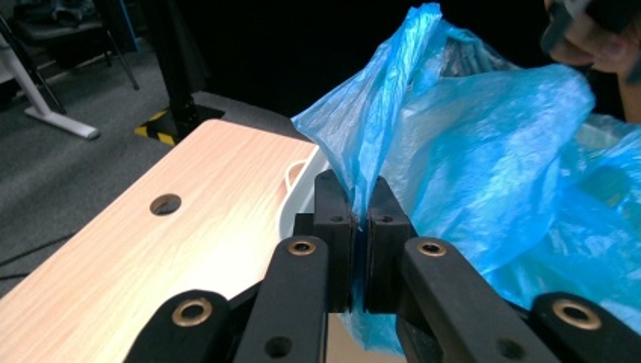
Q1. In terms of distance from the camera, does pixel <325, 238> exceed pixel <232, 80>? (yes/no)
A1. No.

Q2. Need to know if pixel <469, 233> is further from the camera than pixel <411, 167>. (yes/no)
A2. No.

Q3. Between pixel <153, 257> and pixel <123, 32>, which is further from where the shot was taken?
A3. Pixel <123, 32>.

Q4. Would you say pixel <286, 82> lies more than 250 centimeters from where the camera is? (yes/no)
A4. No.

